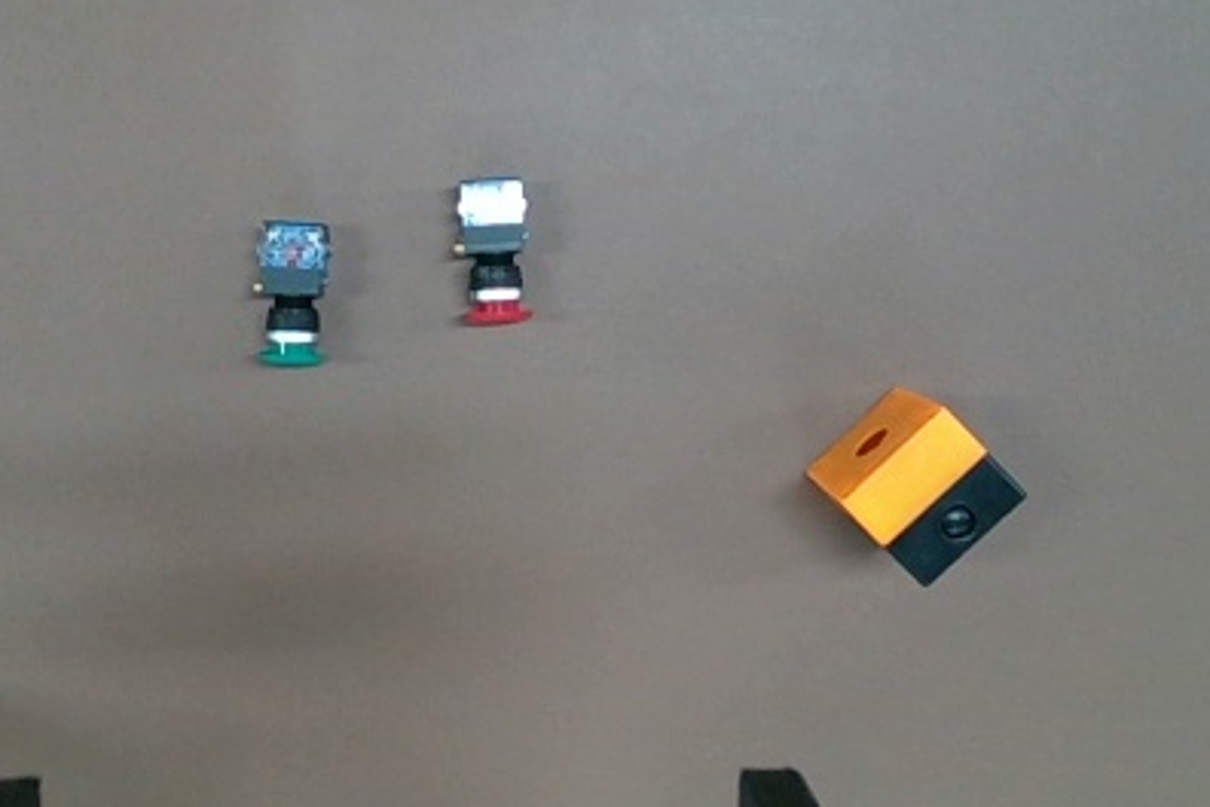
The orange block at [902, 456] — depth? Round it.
The camera is 60 centimeters from the orange block at [902, 456].
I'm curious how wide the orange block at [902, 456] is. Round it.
7 centimeters wide.
